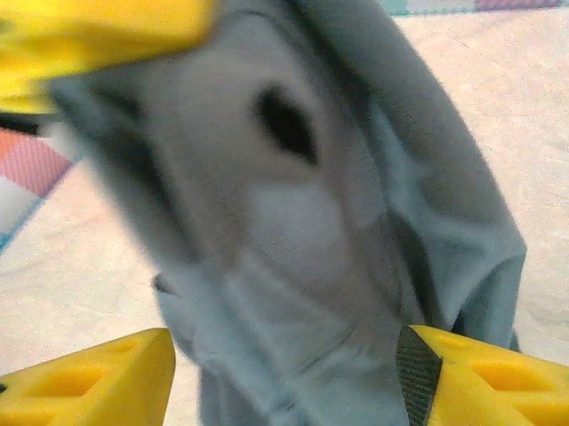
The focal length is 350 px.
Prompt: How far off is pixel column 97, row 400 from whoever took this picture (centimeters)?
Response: 6.1

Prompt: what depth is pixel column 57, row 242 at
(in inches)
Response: 20.9

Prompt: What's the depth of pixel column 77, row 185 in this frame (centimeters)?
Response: 59.3

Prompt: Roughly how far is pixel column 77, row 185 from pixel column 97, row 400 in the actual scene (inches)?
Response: 24.5

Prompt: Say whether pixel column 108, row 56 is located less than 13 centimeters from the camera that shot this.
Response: Yes.

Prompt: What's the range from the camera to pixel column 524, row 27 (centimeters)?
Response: 37.6

